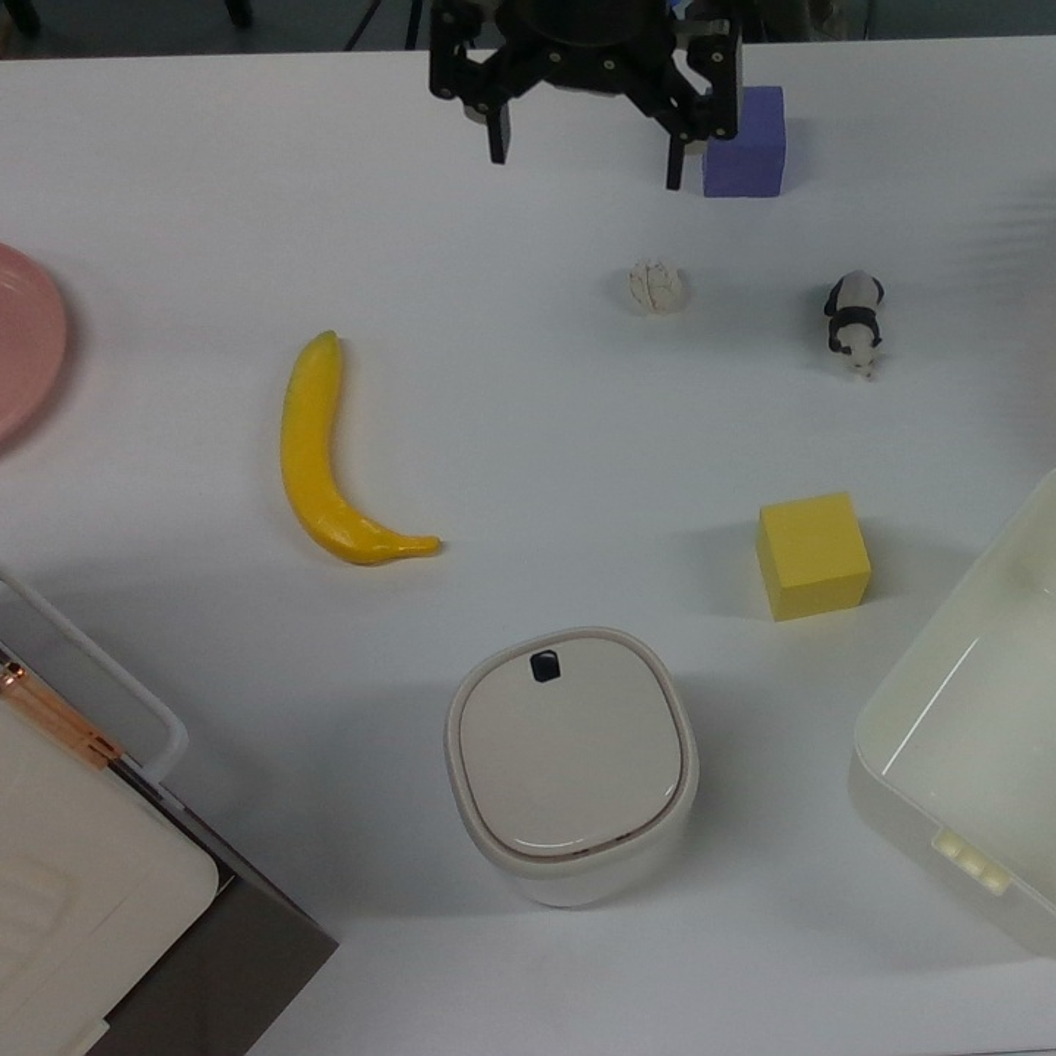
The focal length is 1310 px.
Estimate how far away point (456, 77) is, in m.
0.632
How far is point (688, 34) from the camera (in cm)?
60.1
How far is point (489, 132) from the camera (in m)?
0.665
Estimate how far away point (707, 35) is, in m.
0.599
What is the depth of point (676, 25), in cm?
60.4
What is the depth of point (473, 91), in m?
0.644
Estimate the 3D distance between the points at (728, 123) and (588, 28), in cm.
9.8
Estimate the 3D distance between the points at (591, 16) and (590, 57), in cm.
5.4
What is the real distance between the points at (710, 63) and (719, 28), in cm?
1.6
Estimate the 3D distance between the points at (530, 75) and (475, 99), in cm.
4.0
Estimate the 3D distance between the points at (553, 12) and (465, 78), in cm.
9.9
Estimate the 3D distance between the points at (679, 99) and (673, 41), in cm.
5.0
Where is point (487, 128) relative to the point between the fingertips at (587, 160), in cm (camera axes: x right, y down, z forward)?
-4.9, -1.0, -2.2
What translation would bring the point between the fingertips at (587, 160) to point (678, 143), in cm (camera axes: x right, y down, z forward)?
4.9, 0.1, -3.6
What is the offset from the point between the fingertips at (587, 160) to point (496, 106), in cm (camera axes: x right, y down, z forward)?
-4.1, -1.4, -4.5
